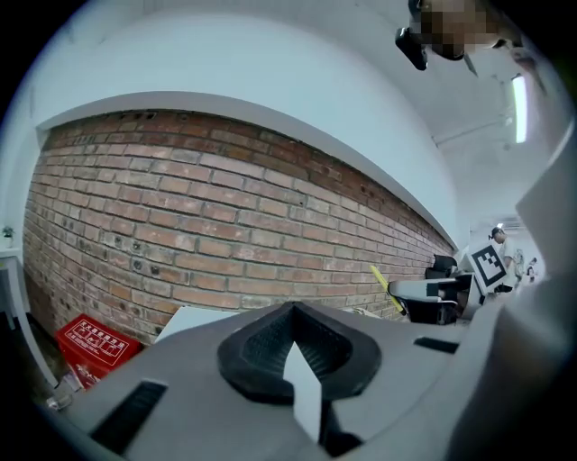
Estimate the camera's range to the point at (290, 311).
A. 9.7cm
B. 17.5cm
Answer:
A
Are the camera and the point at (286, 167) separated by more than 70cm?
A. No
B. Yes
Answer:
A
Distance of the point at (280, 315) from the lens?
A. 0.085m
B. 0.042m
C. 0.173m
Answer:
A
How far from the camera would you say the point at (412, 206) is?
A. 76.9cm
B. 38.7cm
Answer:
A
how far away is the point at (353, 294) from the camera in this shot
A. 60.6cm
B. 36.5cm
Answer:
A
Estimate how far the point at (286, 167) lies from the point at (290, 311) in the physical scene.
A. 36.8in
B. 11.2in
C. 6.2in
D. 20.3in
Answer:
D
